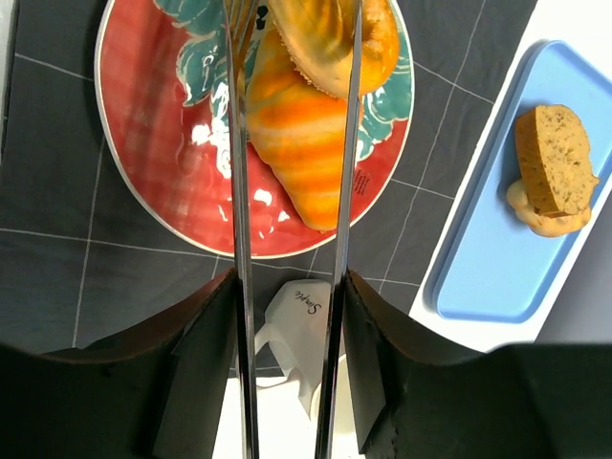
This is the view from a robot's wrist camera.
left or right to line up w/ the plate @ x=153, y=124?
left

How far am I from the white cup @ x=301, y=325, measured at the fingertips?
approximately 0.128 meters

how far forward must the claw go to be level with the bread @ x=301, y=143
approximately 0.111 meters

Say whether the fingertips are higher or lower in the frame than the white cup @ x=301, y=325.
higher

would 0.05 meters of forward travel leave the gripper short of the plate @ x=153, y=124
yes

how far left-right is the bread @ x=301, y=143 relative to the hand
right by 0.003 meters

